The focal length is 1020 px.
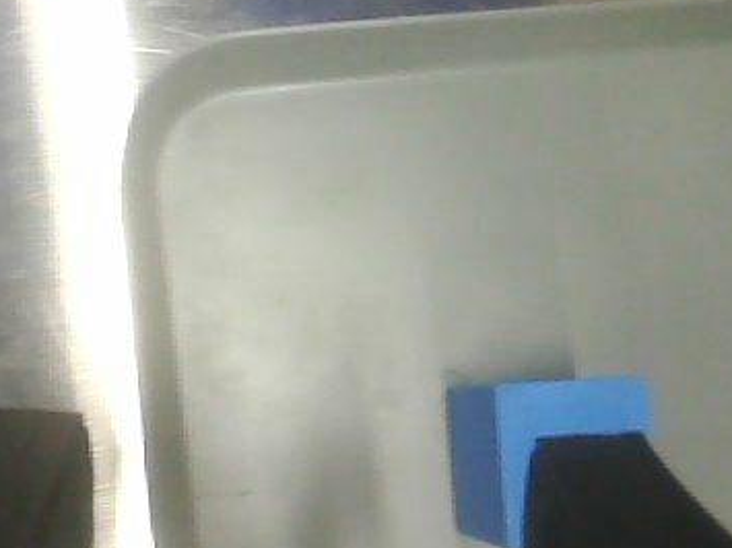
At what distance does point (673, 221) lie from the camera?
0.893 ft

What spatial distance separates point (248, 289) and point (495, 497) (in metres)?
0.078

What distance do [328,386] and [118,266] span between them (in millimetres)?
61

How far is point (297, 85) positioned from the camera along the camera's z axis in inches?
10.35

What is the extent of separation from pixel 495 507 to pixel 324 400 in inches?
2.01

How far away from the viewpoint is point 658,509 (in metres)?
0.103

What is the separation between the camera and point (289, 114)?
26.2 centimetres

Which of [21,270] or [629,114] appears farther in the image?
[629,114]

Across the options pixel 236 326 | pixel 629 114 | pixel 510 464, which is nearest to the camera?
pixel 510 464

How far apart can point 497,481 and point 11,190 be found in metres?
0.135

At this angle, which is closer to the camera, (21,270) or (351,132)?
(21,270)

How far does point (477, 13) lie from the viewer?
260 millimetres

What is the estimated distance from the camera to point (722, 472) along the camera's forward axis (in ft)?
0.887

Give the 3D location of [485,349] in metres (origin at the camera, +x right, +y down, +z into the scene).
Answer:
(0.031, 0.019, 0.266)

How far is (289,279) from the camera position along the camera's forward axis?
0.849 ft

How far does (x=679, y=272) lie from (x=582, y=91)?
5.5 centimetres

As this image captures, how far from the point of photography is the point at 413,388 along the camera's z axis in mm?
262

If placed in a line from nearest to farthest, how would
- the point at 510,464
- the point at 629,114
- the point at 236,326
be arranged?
the point at 510,464, the point at 236,326, the point at 629,114

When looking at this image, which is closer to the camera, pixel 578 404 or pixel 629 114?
pixel 578 404

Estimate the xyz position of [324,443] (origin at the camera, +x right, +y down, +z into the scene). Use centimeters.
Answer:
(-1.0, 4.2, 25.5)

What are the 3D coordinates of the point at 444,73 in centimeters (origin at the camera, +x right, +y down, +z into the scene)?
(2.1, -5.4, 27.4)

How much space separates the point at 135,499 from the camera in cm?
24.3

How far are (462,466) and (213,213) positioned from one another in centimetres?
8.8
